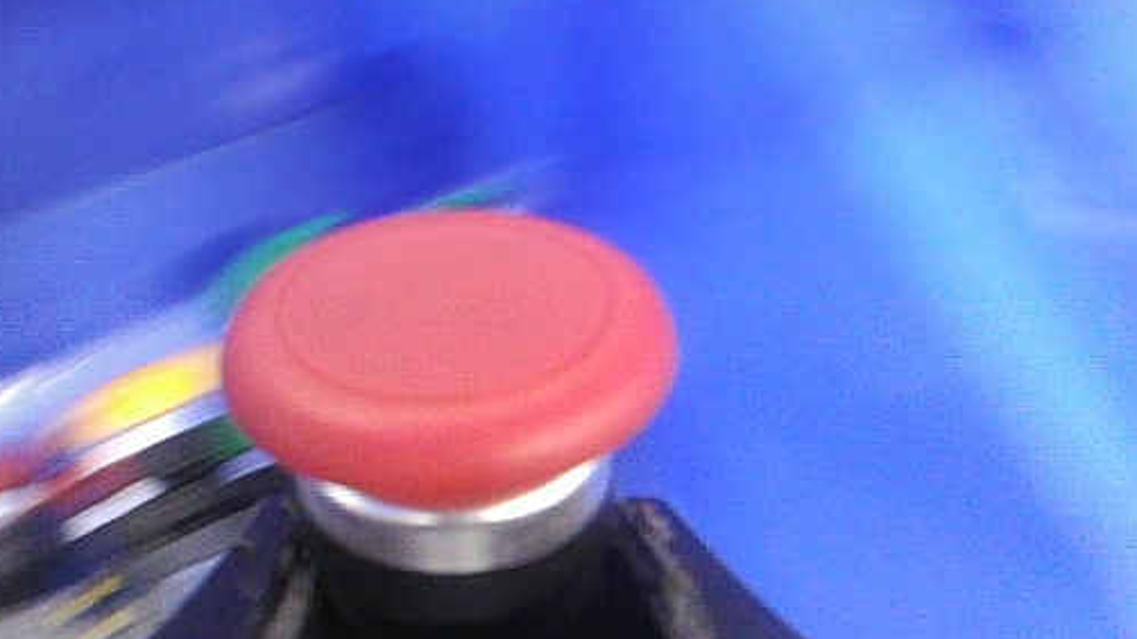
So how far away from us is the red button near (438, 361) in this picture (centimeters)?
Approx. 9.1 cm.
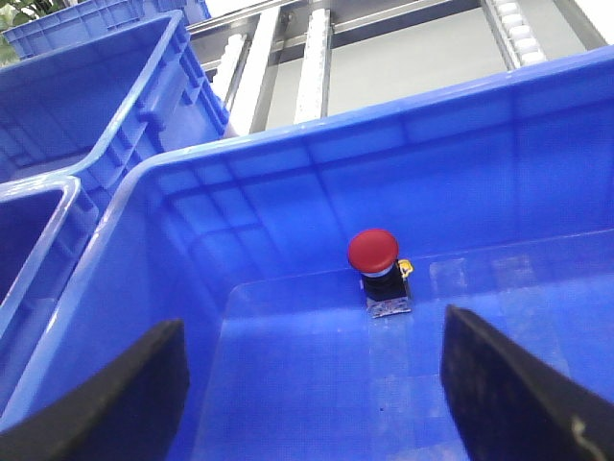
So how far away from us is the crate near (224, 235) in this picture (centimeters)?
Approx. 41.9 cm.
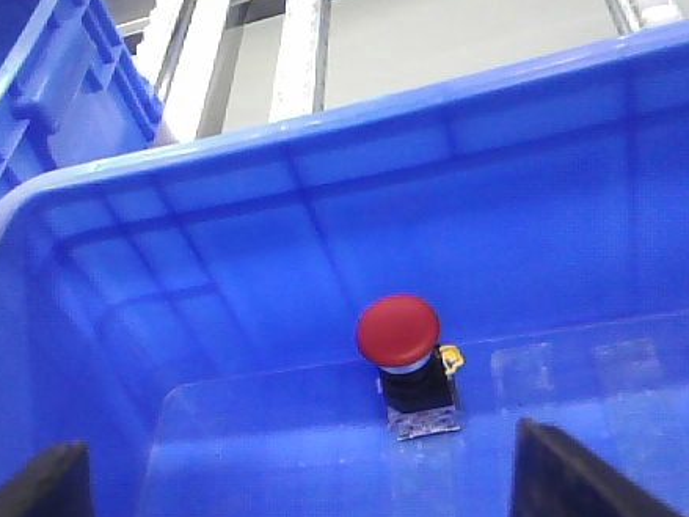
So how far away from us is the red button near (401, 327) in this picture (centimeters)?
Approx. 34.9 cm.
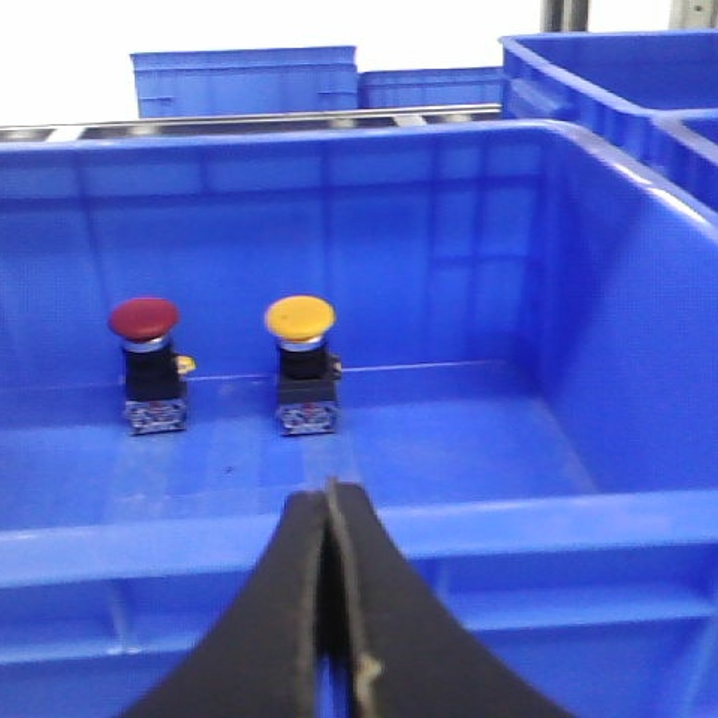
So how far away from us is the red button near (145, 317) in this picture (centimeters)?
Approx. 41.3 cm.
